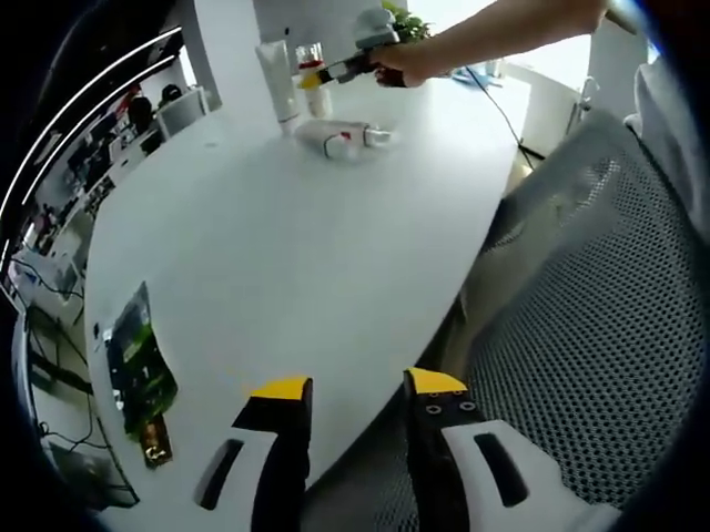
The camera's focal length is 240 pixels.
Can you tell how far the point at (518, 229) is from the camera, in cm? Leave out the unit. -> 19.6
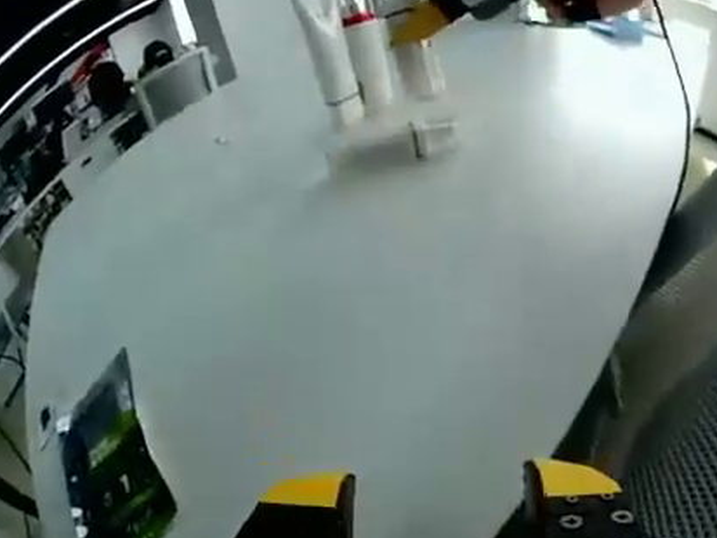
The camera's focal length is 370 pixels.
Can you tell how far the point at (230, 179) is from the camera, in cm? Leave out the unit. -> 41.2
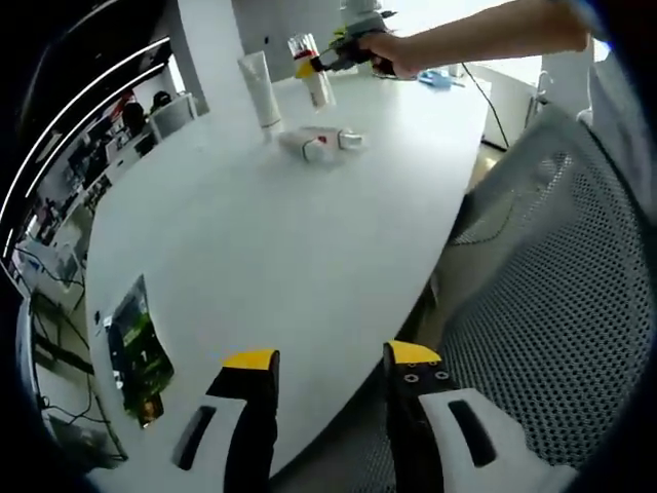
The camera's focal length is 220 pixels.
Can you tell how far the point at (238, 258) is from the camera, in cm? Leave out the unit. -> 21.1
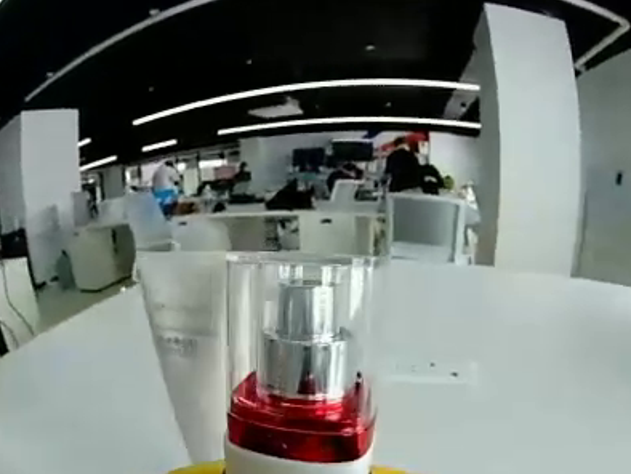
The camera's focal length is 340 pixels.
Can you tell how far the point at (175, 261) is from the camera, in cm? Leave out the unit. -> 14.6
